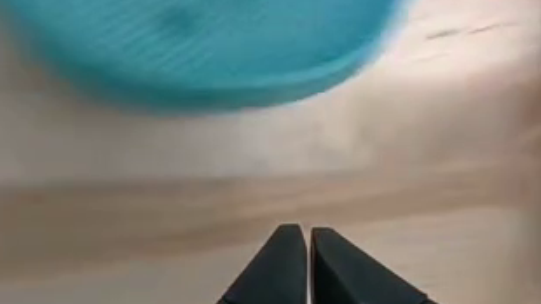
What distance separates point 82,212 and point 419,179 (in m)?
0.08

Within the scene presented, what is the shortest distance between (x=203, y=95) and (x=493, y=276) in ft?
0.30

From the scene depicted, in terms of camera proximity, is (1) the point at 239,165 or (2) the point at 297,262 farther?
(1) the point at 239,165

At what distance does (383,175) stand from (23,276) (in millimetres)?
80

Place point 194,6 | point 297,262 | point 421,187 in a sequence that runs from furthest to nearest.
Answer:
point 421,187
point 194,6
point 297,262

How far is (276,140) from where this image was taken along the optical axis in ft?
0.40

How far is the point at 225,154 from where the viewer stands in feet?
0.39

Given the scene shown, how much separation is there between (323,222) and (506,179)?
0.177 feet

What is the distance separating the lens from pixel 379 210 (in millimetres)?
134

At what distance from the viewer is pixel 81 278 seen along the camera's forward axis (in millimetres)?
109

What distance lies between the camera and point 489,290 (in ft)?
0.48

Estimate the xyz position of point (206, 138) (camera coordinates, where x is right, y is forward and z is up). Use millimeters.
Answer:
(-13, 117, 3)

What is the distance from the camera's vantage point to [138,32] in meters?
0.11

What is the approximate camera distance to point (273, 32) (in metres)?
0.12

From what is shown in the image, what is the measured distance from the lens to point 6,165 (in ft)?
0.34

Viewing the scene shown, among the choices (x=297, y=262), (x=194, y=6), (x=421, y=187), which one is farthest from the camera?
(x=421, y=187)

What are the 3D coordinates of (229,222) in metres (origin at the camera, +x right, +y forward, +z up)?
(-0.009, 0.120, -0.015)

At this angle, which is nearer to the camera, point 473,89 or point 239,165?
point 239,165

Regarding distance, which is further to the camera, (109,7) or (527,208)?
(527,208)

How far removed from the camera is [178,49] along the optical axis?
0.11m

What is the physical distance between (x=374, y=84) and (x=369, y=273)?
0.195 feet

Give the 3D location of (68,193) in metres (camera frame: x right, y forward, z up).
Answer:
(-0.038, 0.107, -0.008)

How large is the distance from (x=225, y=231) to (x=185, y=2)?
0.154 feet
